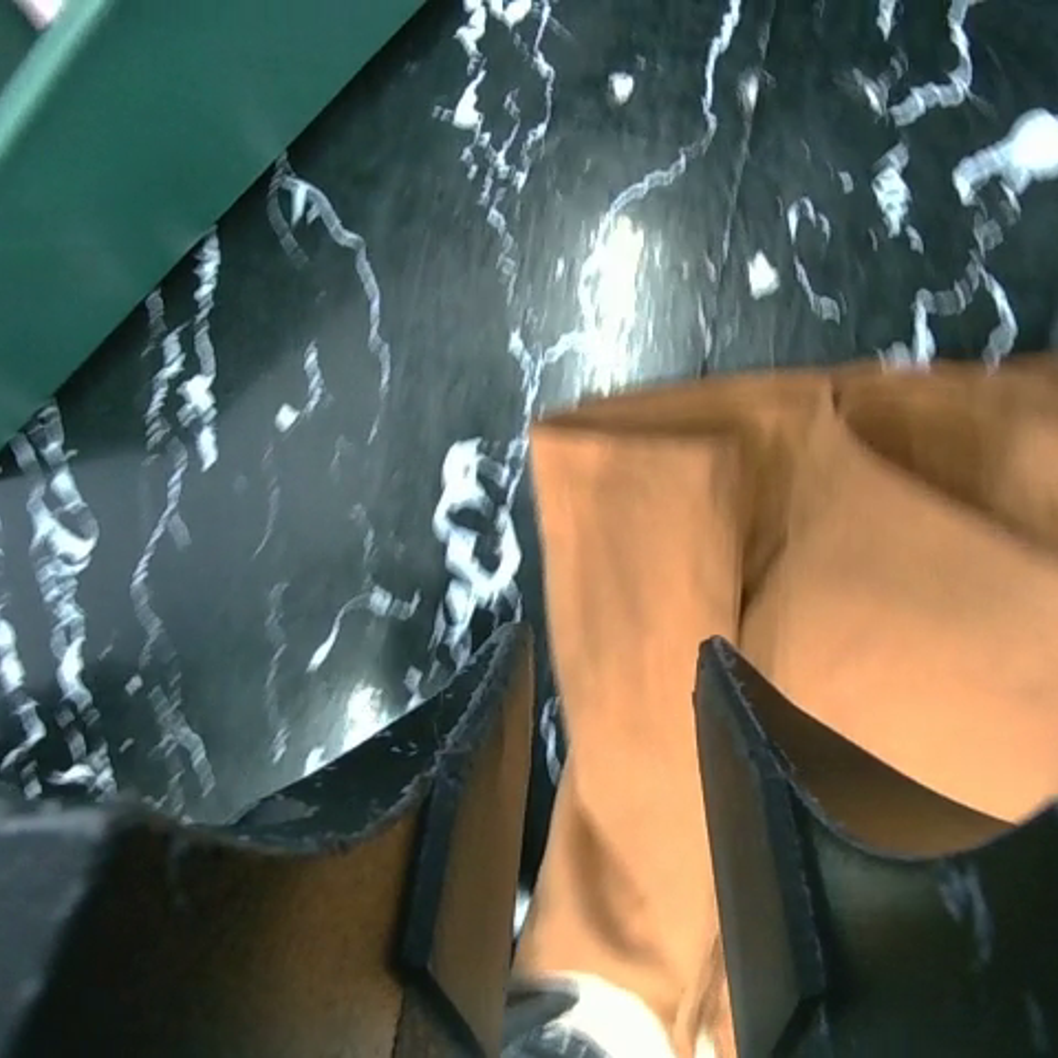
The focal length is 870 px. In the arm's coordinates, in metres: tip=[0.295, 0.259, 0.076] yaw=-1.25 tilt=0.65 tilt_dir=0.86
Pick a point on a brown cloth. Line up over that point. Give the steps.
Brown cloth: at (948, 552)
Going straight down, the gripper lands at: (684, 565)
Gap right in the image ≈ 0.053 m
Gap up in the image ≈ 0.012 m
Image right, in the arm's axes = (cos(yaw), sin(yaw)) = (cos(-1.25), sin(-1.25)) = (0.315, -0.949)
Image up, in the arm's axes = (-sin(yaw), cos(yaw)) = (0.949, 0.315)
Move = gap right * image right + gap up * image up = 0.053 * (0.315, -0.949) + 0.012 * (0.949, 0.315) = (0.028, -0.047) m
Target = tip + move = (0.295, 0.259) + (0.028, -0.047) = (0.323, 0.212) m
Distance to move = sqrt(0.028^2 + (-0.047)^2) = 0.055 m
Lined up to begin with (within 0.02 m)? 0.055 >= 0.02, so no
